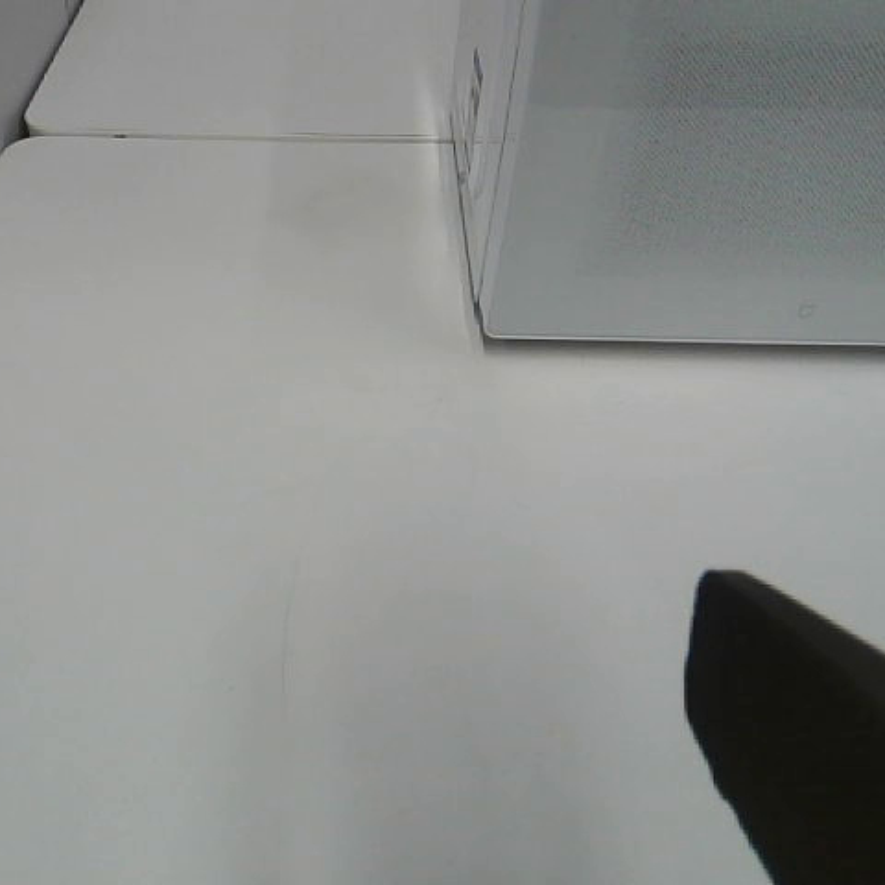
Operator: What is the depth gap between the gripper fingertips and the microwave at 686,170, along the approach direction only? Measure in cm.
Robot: Roughly 35.1 cm.
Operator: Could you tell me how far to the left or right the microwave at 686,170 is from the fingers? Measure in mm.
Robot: It comes to 182 mm to the right.
